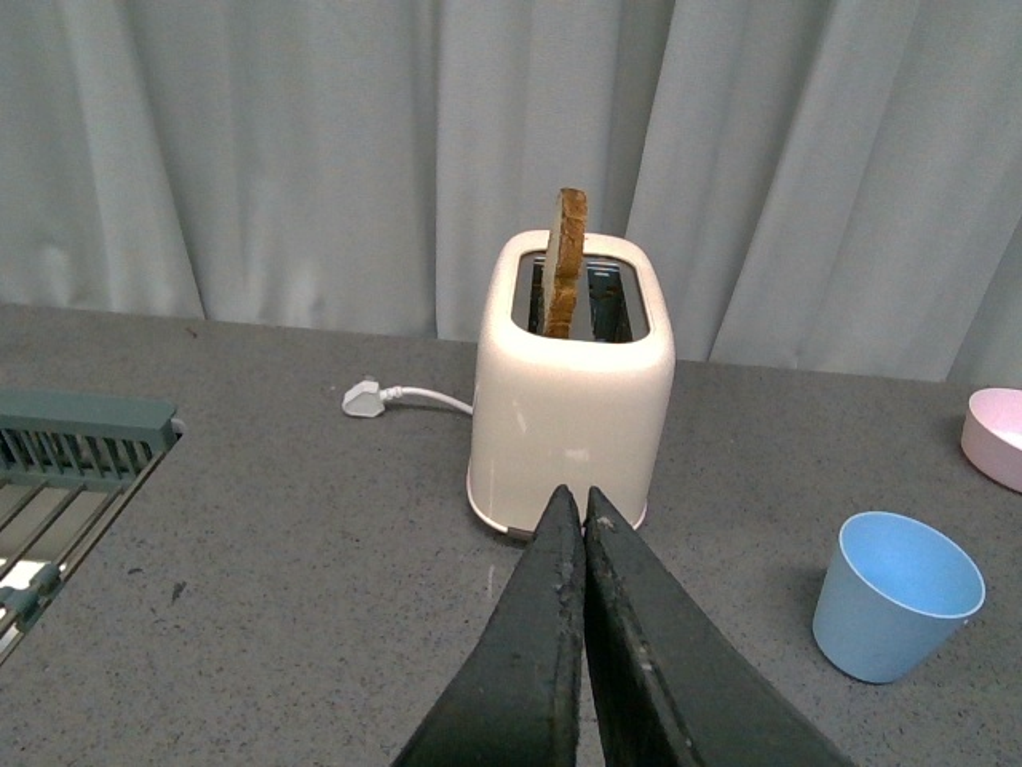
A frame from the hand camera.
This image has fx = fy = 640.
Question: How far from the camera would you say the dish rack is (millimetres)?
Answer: The distance between the lens and the dish rack is 591 mm.

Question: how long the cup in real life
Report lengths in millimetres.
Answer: The true length of the cup, not its pixel size, is 101 mm.

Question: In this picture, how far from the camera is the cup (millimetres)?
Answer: Looking through the camera, the cup is about 354 mm away.

